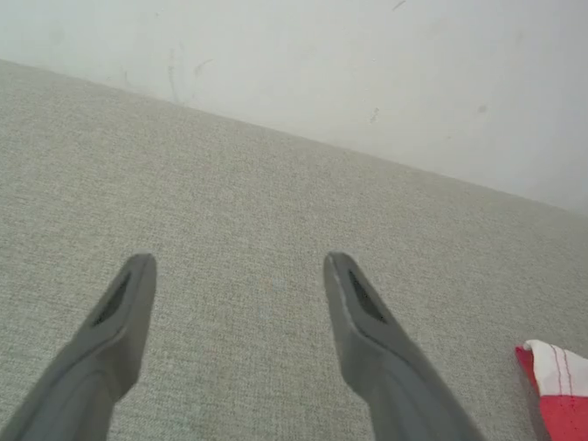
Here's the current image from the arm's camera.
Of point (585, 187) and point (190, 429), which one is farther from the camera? point (585, 187)
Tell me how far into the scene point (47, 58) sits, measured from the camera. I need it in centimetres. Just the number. 50.8
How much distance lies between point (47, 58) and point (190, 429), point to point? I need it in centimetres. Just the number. 51.8
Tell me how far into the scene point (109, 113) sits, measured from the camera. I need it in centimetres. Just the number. 34.3
